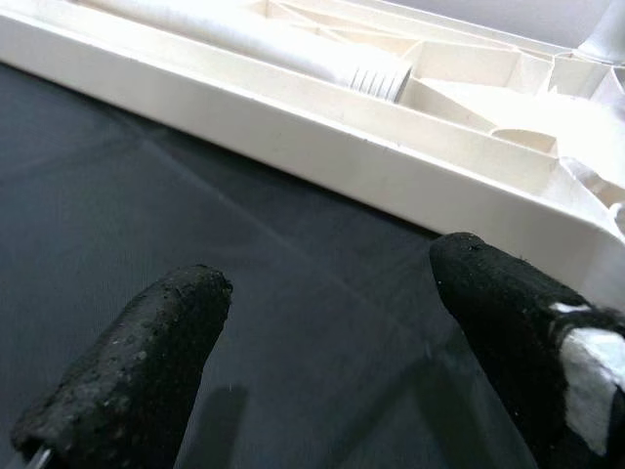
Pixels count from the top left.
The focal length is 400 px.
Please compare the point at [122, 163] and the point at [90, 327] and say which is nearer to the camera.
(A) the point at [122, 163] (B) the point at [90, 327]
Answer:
B
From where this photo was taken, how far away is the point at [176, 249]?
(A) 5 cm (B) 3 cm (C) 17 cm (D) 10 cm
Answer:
C
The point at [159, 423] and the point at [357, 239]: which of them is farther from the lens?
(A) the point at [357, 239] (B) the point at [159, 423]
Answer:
A
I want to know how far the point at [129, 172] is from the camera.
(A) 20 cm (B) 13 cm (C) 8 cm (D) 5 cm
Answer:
A
